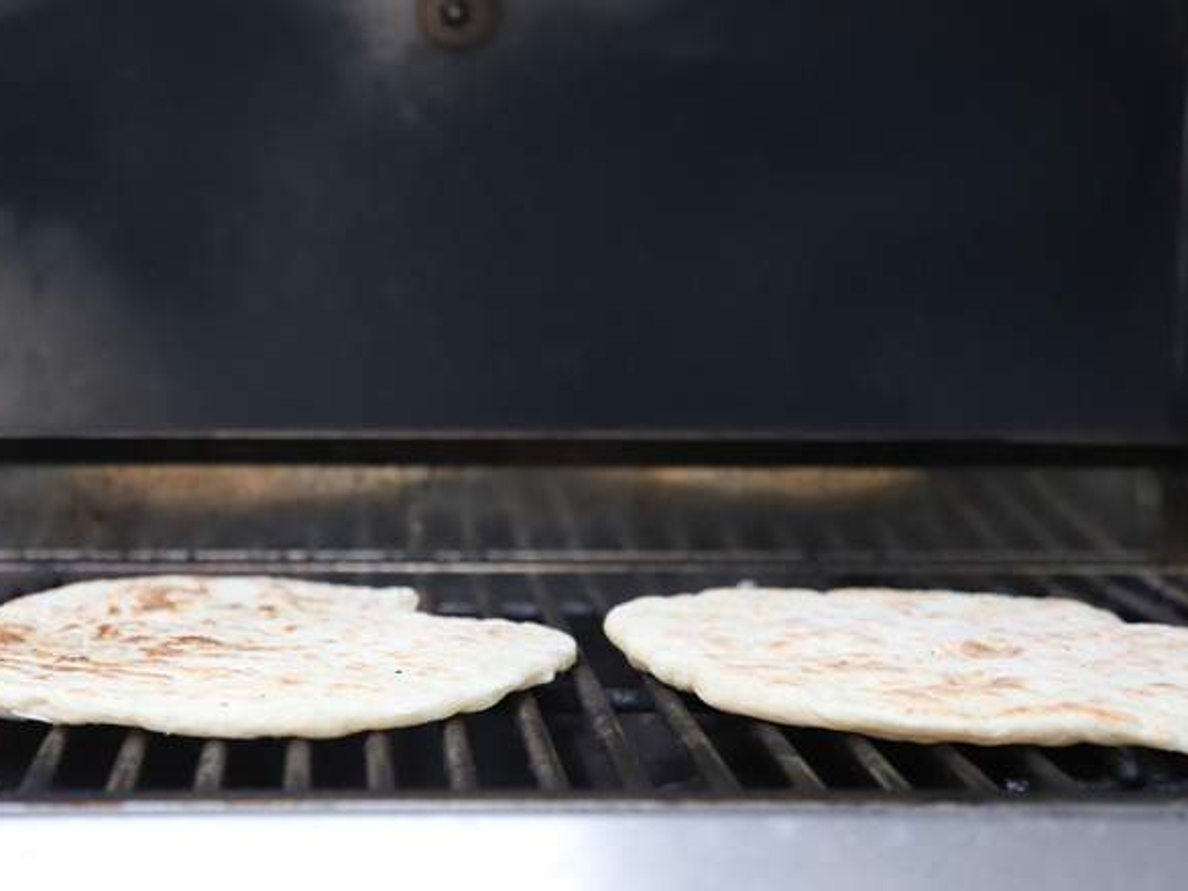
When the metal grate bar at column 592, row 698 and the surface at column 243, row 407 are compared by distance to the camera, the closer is the metal grate bar at column 592, row 698.
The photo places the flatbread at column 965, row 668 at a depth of 29 inches.
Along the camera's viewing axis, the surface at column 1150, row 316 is 36 inches out.
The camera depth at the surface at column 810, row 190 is 36 inches.
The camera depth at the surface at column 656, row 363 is 36 inches.
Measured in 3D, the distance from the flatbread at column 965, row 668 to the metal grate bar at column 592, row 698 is 5 inches.
